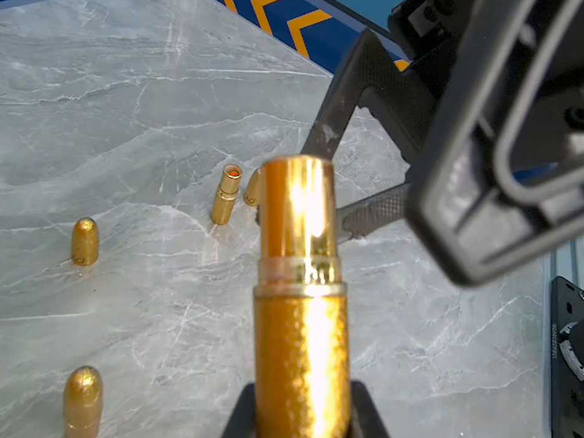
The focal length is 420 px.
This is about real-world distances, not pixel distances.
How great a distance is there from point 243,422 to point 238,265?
0.298 metres

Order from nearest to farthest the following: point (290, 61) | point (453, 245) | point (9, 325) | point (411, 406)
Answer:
point (453, 245), point (9, 325), point (411, 406), point (290, 61)

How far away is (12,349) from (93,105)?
24.5cm

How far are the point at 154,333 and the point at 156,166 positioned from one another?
0.526 ft

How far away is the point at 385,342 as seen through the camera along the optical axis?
14.76 inches

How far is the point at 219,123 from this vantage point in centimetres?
48.3

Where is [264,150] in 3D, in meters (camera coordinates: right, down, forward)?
(-0.031, -0.076, 0.479)

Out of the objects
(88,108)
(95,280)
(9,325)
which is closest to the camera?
(9,325)

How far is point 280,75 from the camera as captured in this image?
0.590m

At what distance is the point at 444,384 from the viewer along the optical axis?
1.215 ft

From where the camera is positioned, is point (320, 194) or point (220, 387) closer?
point (320, 194)

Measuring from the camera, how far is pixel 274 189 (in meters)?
0.080

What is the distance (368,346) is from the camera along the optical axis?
36.8 cm

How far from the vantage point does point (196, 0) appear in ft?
2.141

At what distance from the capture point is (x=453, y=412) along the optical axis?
356mm

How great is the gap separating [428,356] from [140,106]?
0.376 meters

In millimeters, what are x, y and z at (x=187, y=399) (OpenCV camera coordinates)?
(-70, 111, 299)

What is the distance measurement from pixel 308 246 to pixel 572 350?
0.453m

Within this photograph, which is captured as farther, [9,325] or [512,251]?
[9,325]

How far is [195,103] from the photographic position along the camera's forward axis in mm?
491

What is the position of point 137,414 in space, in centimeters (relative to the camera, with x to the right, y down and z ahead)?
(-9.7, 11.3, 28.4)

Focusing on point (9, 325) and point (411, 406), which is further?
point (411, 406)
